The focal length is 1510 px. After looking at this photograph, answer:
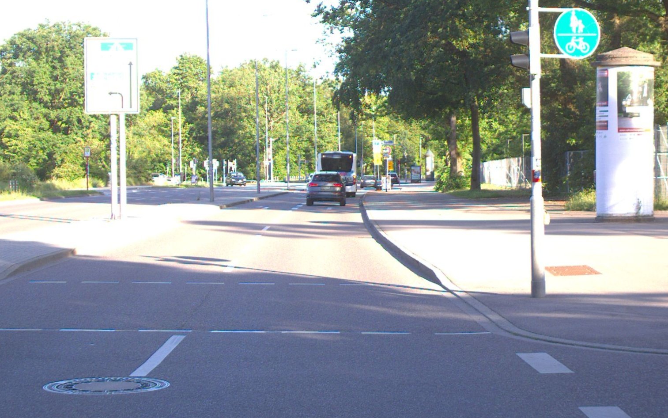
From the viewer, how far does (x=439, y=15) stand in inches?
2736

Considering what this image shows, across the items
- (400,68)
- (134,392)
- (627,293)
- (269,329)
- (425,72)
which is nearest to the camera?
(134,392)

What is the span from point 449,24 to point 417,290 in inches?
1948

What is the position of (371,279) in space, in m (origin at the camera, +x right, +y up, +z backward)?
(0.55, -1.02, -21.80)

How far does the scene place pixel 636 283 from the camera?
1932 centimetres

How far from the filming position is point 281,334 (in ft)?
46.3

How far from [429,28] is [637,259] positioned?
145 feet

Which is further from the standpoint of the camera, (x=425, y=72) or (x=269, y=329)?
(x=425, y=72)

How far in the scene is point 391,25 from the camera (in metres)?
73.8

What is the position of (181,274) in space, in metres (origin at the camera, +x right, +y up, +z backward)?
(-2.29, -0.96, -22.64)

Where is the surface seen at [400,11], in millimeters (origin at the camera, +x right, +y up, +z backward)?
(3128, 9286, -71376)

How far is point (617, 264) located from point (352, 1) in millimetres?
54001

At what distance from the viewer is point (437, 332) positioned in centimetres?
1452

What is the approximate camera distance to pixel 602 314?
15647mm

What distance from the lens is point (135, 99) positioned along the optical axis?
4235cm

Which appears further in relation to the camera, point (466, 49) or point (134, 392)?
point (466, 49)

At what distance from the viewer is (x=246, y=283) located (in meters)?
20.7

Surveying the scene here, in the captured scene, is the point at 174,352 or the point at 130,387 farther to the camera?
the point at 174,352

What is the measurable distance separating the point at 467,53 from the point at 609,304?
5663cm

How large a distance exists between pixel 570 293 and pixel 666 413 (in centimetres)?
946

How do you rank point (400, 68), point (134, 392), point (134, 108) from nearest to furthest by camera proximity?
point (134, 392)
point (134, 108)
point (400, 68)

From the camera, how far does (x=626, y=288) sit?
18724 mm

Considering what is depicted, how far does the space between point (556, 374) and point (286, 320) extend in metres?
4.97
